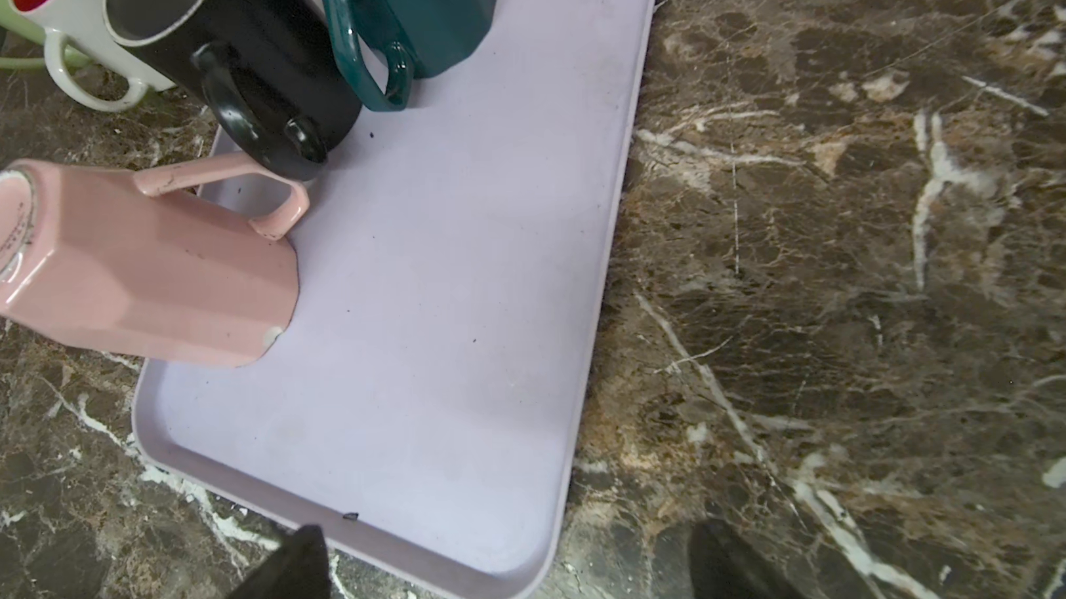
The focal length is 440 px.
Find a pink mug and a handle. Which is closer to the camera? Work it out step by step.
Pink mug: at (134, 266), depth ≈ 18.2 cm
Handle: at (222, 170), depth ≈ 20.8 cm
Comparison: 18.2 < 20.8
Closer: pink mug
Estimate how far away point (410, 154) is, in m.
0.255
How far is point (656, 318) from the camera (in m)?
0.198
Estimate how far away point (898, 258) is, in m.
0.175
